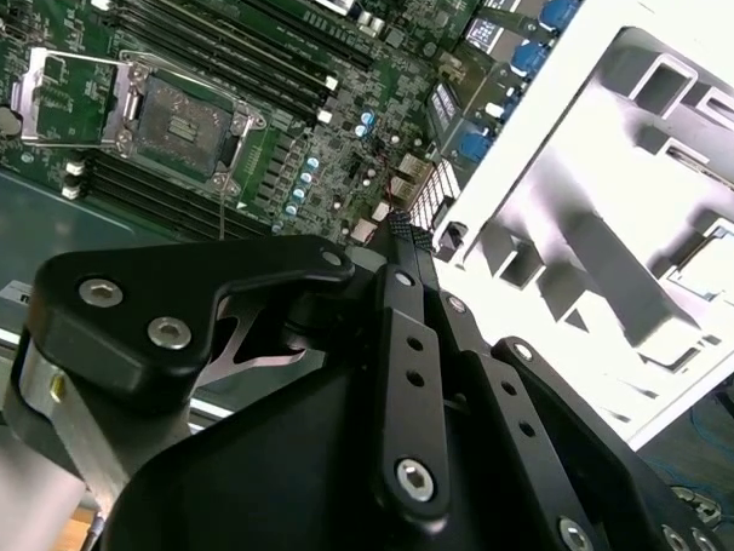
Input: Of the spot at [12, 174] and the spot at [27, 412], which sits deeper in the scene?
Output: the spot at [12, 174]
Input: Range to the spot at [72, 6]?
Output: 298 millimetres
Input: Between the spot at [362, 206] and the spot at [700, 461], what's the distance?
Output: 2013 millimetres
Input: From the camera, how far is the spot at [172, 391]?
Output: 70 millimetres
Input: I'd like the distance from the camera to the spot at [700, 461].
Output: 1763 millimetres
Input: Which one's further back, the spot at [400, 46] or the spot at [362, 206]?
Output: the spot at [362, 206]
